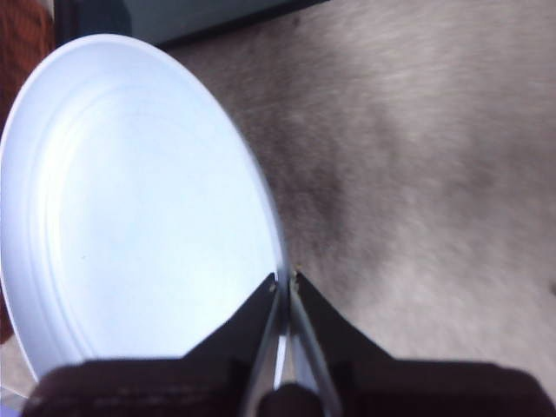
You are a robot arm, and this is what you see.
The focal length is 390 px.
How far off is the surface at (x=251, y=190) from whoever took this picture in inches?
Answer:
6.0 inches
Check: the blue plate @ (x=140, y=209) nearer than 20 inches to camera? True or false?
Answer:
true
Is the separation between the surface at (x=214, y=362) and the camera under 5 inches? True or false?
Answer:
true
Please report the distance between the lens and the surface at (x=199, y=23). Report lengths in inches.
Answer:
8.8 inches
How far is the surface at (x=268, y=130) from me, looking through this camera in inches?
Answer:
8.2 inches
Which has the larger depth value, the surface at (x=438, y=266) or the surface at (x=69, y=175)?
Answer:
the surface at (x=69, y=175)
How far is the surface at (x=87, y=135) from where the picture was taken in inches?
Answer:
7.7 inches
